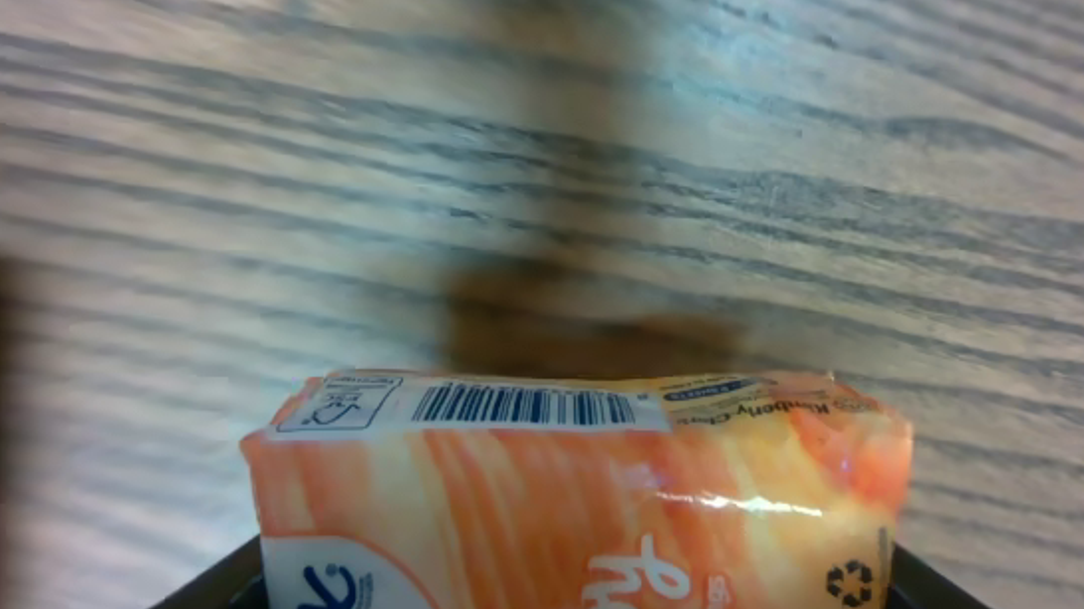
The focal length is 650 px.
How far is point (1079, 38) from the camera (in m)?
0.107
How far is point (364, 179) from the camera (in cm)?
11.2
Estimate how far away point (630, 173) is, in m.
0.112
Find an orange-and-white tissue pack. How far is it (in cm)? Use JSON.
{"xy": [578, 508], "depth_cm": 7.0}
